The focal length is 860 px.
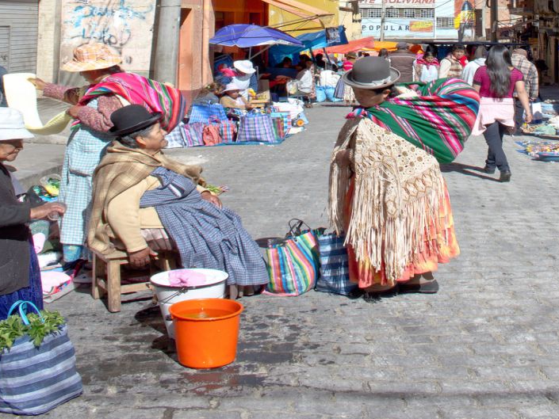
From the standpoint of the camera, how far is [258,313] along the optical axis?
5.50 m

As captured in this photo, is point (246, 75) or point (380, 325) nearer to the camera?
point (380, 325)

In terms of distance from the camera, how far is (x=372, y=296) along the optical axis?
226 inches

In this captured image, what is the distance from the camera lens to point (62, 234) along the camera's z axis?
20.8 ft

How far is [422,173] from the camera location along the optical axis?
5.43m

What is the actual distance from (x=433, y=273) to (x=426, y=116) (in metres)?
1.36

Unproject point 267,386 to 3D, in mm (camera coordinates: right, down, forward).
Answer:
(-60, 894, 4345)

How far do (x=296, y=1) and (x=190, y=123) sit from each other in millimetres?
9901

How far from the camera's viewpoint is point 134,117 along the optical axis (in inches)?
209

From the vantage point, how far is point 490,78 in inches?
411

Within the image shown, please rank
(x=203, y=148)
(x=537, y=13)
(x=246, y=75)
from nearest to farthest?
(x=203, y=148) → (x=246, y=75) → (x=537, y=13)

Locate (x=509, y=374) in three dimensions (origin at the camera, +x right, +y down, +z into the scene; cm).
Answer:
(120, 86, 445)

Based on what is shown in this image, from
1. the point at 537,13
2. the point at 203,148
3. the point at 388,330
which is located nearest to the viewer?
the point at 388,330

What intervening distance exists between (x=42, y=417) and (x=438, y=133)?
3.02m

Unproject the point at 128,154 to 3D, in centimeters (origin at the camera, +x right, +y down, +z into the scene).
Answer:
(-94, -34, 534)

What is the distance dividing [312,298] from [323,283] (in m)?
0.14

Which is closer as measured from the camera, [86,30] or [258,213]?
[258,213]

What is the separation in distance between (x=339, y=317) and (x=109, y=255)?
4.95 feet

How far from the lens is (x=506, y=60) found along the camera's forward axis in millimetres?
10521

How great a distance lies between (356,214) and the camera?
213 inches

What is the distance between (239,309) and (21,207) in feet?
4.01

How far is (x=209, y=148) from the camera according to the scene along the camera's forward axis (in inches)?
551

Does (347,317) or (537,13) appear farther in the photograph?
(537,13)
